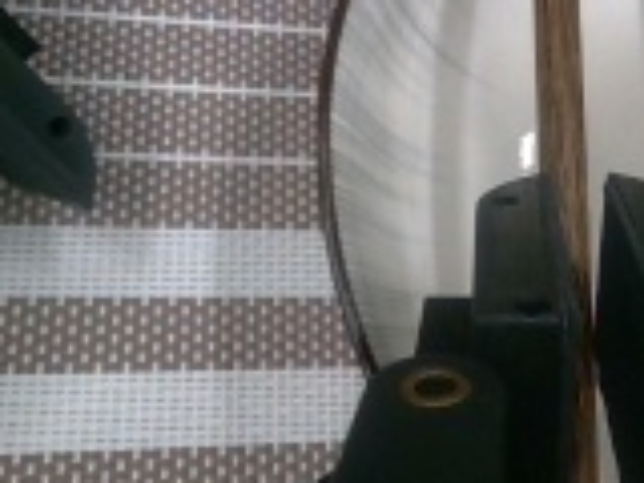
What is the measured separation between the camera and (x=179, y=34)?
15.5cm

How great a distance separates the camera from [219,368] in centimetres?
13.8

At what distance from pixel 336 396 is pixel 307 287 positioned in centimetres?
1.8

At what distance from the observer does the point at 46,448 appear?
13.3 centimetres

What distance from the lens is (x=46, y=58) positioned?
15.1cm

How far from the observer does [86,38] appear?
15.3cm

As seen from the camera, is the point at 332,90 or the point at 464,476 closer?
the point at 464,476

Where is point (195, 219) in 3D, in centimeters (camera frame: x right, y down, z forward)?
(-1.9, -0.4, 14.5)

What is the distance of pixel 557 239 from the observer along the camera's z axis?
3.22 inches

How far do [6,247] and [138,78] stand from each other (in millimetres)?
34

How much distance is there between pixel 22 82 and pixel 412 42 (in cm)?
5.5

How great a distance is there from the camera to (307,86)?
15.4cm

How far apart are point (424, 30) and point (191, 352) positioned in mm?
61

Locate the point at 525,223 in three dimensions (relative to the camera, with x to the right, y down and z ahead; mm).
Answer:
(21, -2, 86)

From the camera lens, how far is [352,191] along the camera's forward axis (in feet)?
0.388

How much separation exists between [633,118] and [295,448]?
0.257ft

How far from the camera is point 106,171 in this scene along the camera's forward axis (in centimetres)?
14.6

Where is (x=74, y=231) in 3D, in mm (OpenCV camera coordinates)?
(-37, -2, 143)

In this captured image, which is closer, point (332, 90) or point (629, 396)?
point (629, 396)
